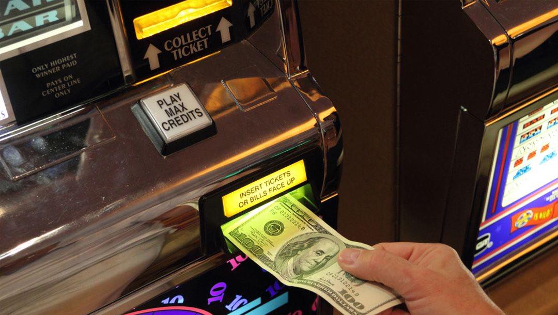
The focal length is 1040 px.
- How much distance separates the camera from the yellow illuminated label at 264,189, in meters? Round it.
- Somewhere near 0.80 m.
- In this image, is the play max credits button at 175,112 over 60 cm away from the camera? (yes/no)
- Yes.
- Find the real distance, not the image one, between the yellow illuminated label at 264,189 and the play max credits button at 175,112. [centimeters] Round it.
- About 9 cm apart.
